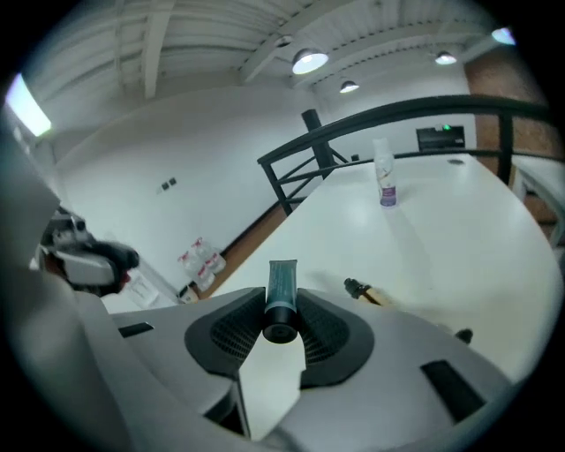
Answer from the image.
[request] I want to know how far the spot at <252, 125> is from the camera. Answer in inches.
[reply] about 92.8 inches
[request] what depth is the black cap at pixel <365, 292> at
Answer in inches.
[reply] about 4.8 inches
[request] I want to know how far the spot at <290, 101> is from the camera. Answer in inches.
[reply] about 117.4 inches
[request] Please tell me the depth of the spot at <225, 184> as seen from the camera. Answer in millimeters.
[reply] about 2141 millimeters
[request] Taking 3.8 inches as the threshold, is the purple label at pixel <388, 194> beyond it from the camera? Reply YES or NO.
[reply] YES
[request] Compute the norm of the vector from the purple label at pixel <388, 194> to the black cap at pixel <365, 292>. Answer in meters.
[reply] about 0.209 meters
